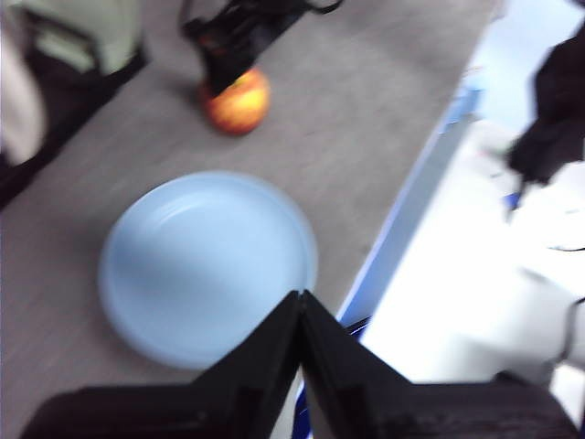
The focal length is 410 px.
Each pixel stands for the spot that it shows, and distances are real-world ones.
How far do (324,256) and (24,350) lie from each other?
294mm

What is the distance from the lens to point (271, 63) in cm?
55.2

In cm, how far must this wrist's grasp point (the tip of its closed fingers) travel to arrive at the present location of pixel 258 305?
29.1

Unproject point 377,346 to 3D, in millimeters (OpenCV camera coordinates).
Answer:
(76, 122, 401)

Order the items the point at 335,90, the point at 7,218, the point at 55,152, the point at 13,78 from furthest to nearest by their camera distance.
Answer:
the point at 335,90 > the point at 55,152 > the point at 7,218 > the point at 13,78

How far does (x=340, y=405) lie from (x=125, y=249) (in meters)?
0.387

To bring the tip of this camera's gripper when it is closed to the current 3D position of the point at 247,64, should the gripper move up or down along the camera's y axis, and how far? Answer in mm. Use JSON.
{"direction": "up", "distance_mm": 190}

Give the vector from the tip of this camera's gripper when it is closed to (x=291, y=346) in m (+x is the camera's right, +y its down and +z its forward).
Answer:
(-0.003, 0.001, -0.021)

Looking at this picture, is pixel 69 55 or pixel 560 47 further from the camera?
pixel 69 55

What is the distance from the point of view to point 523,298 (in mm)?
432

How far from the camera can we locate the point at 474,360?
15.91 inches

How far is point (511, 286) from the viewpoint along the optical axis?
17.16 inches

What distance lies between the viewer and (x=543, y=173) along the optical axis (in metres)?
0.467

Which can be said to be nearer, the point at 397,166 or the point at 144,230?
the point at 144,230

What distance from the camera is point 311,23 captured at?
0.591 m

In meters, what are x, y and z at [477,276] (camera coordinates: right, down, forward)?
(0.187, 0.059, 0.438)

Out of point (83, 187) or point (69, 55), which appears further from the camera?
point (69, 55)

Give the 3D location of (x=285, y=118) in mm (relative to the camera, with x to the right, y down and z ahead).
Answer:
(-17, -127, 516)

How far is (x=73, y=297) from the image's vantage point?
1.318ft

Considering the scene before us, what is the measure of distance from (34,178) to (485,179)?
50.9 cm

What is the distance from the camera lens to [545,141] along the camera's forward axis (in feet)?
1.453

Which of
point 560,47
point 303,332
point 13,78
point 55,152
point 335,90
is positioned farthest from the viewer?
point 335,90

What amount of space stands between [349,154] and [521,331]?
0.264 metres

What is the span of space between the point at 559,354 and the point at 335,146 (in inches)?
12.69

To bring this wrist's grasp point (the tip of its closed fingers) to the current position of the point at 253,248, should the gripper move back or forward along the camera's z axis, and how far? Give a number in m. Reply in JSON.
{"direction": "forward", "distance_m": 0.309}

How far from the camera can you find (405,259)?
444 millimetres

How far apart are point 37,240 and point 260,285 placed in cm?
23.3
